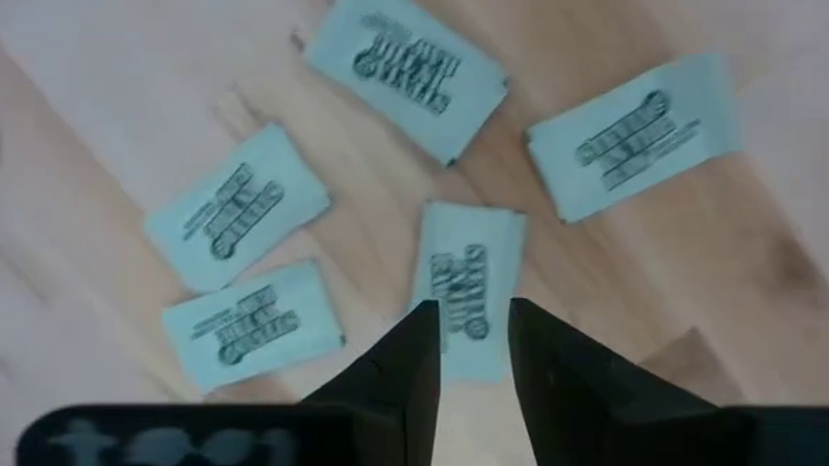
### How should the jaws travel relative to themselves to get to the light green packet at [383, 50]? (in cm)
left by 2.8 cm, up by 6.4 cm, forward by 6.1 cm

